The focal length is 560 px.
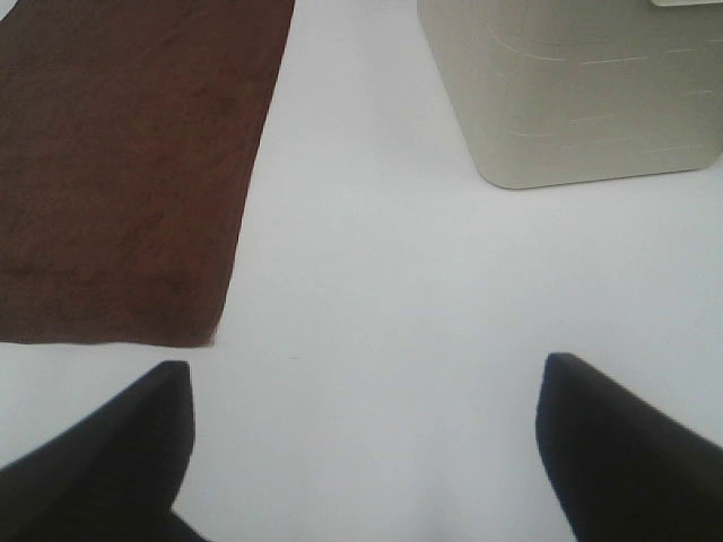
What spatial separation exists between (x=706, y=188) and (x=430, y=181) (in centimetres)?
22.4

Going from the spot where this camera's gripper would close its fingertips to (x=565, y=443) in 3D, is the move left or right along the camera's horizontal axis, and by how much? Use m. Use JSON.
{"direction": "right", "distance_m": 0.038}

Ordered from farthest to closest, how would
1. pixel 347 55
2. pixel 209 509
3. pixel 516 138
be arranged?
pixel 347 55
pixel 516 138
pixel 209 509

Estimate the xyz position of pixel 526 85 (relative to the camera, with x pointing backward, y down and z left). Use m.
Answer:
(-0.378, -0.111, -0.110)

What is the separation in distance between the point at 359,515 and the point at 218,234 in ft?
0.77

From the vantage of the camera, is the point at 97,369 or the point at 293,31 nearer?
the point at 97,369

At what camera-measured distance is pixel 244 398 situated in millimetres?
362

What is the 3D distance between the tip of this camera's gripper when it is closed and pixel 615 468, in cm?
5.0

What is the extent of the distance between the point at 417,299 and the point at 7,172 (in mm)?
368

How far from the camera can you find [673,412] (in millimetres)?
351

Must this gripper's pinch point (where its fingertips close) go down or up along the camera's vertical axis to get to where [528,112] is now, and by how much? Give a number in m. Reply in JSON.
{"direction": "up", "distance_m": 0.128}

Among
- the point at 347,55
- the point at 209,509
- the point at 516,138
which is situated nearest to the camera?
the point at 209,509

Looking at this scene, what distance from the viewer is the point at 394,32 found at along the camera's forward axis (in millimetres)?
614

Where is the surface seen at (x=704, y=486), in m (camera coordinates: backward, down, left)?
(-0.071, 0.029, -0.043)

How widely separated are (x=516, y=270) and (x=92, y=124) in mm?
400

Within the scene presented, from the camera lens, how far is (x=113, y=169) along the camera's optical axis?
1.606ft

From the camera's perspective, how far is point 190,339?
38.8 cm

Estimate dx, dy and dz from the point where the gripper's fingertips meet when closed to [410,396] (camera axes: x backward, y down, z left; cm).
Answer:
(-23.9, 6.1, -3.1)

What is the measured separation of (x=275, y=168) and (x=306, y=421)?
0.748ft

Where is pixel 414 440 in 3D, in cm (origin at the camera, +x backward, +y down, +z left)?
(-34.3, 11.4, -3.2)

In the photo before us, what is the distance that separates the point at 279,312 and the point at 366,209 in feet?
0.38

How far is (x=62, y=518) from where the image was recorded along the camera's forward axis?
0.07 metres

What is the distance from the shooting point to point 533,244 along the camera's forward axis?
0.43 m

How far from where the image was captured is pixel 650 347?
379 mm

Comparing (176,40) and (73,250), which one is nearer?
(73,250)

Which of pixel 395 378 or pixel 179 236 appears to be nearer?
pixel 395 378

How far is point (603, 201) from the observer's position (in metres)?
0.46
